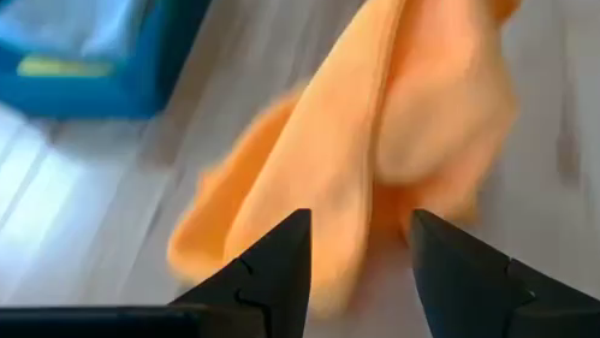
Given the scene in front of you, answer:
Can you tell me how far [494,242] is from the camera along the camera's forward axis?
0.785 ft

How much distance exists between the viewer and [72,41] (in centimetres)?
36.0

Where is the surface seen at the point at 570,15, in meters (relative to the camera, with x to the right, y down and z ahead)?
(0.235, -0.134, 0.315)

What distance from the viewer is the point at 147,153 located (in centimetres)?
34.8

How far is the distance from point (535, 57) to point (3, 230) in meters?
0.463

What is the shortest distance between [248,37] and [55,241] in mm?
247

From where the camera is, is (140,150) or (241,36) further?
(241,36)

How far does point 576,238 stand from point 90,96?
39.0cm

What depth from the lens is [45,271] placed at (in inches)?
12.26

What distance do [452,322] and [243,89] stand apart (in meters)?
0.312

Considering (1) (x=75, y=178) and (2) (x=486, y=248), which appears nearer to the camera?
(2) (x=486, y=248)

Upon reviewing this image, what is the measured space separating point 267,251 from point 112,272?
261 millimetres

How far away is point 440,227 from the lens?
0.089 meters

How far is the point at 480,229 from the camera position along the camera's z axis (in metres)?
0.246

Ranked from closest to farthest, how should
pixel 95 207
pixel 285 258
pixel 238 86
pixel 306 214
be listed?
pixel 285 258, pixel 306 214, pixel 95 207, pixel 238 86

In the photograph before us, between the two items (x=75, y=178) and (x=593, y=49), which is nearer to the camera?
(x=593, y=49)

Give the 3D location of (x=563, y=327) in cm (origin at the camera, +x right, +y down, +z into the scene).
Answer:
(3.3, 2.0, 4.6)

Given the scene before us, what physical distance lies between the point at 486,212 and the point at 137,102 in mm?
297

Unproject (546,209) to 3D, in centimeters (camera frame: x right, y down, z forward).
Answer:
(16.0, 2.7, 24.1)

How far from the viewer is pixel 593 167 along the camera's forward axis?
24.6 centimetres

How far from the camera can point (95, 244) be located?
312 millimetres

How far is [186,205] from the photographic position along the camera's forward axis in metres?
0.311

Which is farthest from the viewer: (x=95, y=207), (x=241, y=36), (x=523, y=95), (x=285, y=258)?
(x=241, y=36)
